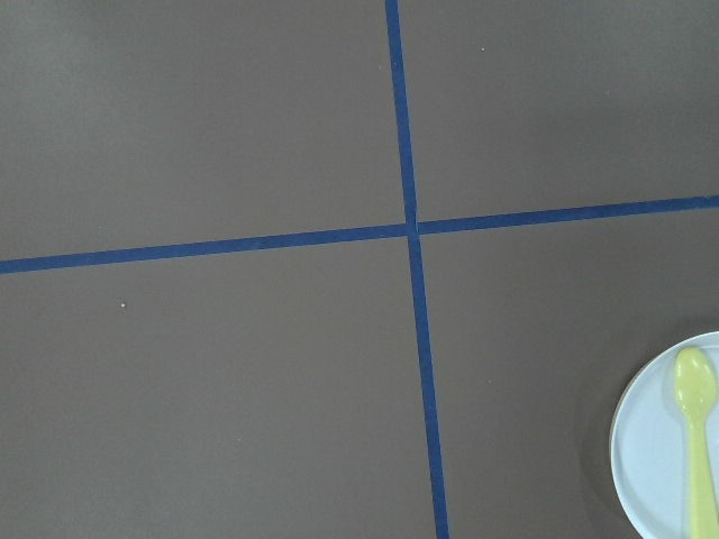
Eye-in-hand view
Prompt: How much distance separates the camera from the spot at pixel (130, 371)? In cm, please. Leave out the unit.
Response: 41.0

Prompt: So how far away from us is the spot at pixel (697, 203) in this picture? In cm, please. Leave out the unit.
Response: 41.2

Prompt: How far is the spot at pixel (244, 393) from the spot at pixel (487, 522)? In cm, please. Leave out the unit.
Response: 21.7

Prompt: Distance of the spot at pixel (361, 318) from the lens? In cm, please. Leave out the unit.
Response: 41.1

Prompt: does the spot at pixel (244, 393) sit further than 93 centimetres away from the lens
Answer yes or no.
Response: No.

